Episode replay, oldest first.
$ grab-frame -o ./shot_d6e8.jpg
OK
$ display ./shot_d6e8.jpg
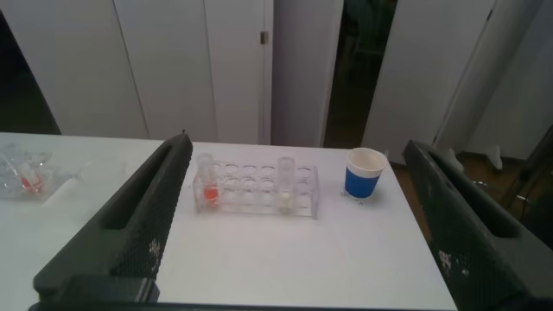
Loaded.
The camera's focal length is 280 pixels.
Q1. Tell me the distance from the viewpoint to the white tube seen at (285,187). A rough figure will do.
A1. 0.53 metres

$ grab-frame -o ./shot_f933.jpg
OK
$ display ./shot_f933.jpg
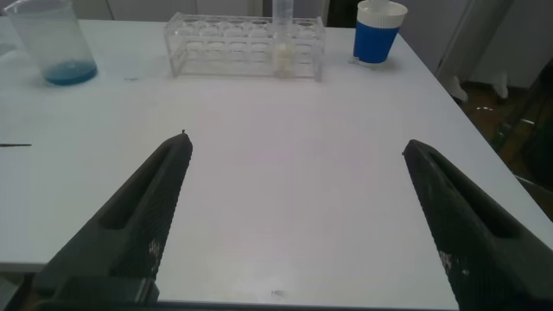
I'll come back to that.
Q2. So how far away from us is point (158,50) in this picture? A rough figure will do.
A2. 0.51 metres

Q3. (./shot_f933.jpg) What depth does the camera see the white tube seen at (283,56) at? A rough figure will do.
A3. 0.43 metres

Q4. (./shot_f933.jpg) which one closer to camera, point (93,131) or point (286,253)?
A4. point (286,253)

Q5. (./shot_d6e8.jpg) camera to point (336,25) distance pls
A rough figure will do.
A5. 1.06 metres

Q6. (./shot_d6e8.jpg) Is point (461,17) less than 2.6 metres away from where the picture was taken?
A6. yep

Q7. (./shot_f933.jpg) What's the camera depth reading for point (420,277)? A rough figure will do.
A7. 0.23 metres

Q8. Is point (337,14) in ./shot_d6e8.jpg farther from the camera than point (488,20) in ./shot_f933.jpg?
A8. nope

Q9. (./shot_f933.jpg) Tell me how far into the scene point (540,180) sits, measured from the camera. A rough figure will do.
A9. 1.20 metres

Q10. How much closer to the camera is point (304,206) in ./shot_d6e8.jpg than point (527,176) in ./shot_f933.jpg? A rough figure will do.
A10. 0.64 metres

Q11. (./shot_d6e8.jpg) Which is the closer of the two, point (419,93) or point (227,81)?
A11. point (227,81)

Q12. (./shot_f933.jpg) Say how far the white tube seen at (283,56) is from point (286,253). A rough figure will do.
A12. 0.30 metres

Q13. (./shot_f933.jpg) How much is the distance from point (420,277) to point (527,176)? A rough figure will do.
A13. 1.39 metres

